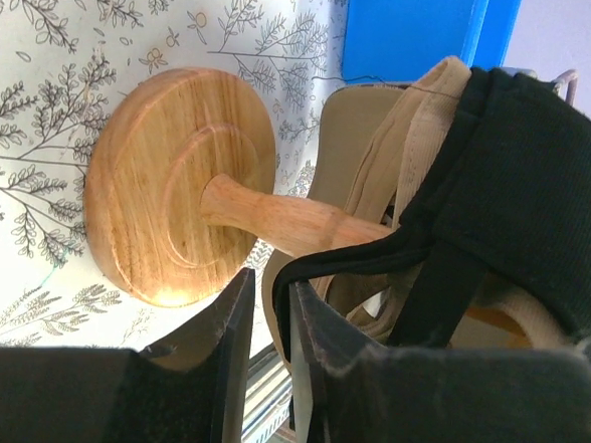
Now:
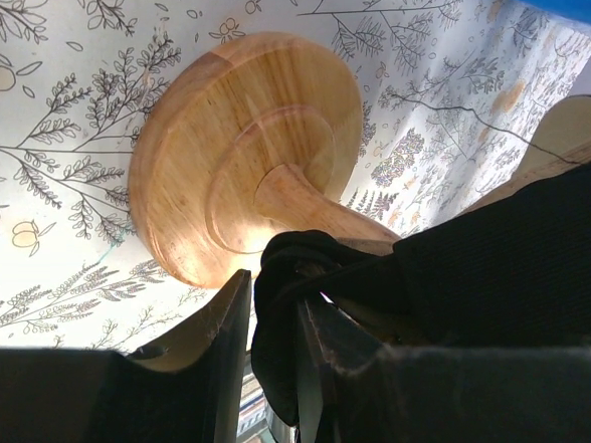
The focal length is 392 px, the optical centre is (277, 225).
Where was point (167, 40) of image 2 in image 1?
[104, 61]
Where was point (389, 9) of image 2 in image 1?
[275, 56]
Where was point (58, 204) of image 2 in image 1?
[1, 215]
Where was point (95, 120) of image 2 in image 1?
[41, 128]
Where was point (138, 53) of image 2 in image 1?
[79, 69]
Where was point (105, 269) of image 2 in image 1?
[47, 295]
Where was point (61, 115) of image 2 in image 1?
[9, 120]
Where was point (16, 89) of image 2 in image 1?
out of view
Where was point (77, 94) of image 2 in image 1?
[24, 102]
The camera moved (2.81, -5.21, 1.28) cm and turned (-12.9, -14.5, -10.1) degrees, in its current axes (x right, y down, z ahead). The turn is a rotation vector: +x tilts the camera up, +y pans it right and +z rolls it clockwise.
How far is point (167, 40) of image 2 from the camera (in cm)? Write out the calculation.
Match in image 1: (104, 61)
Lens distortion: small
Corrected for the turn = (104, 61) rotated by (12.9, 14.5, 10.1) degrees = (238, -61)
Parallax in y = -61 - 40 = -101 px
Pixels from centre = -61 - 225 = -286 px
Depth = (focal length · move down - pixels from centre · move ahead) / parallax = (392 · (-5.21) - (-286) · 1.28) / (-101) = (-2042.32 - (-366.08)) / (-101) = -1676.24 / (-101) = 16.6 cm
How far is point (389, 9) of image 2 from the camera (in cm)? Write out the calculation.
Match in image 1: (275, 56)
Lens distortion: small
Corrected for the turn = (275, 56) rotated by (12.9, 14.5, 10.1) degrees = (428, -61)
Parallax in y = -61 - 9 = -70 px
Pixels from centre = -61 - 225 = -286 px
Depth = (focal length · move down - pixels from centre · move ahead) / parallax = (392 · (-5.21) - (-286) · 1.28) / (-70) = (-2042.32 - (-366.08)) / (-70) = -1676.24 / (-70) = 23.9 cm
